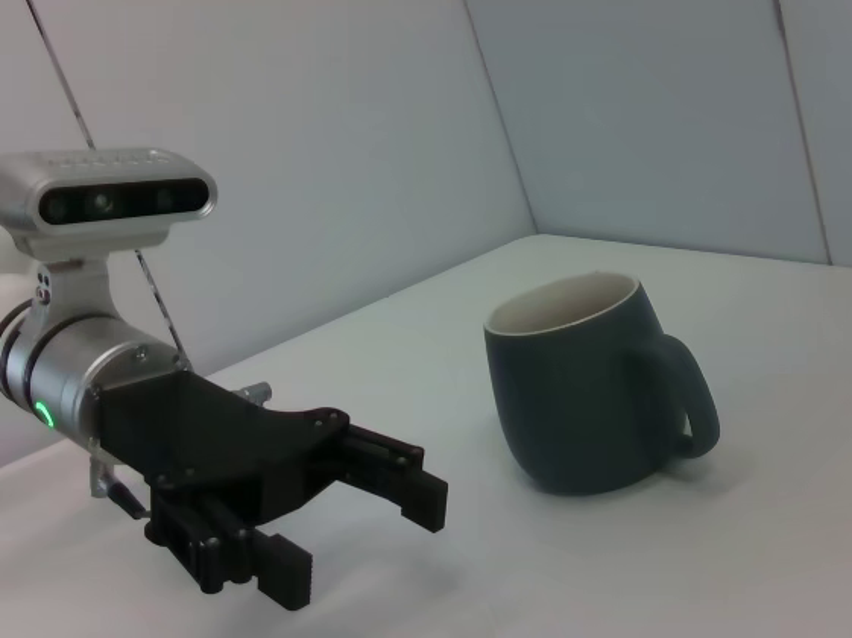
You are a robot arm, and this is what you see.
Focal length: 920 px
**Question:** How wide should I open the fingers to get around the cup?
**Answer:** 10.1 centimeters

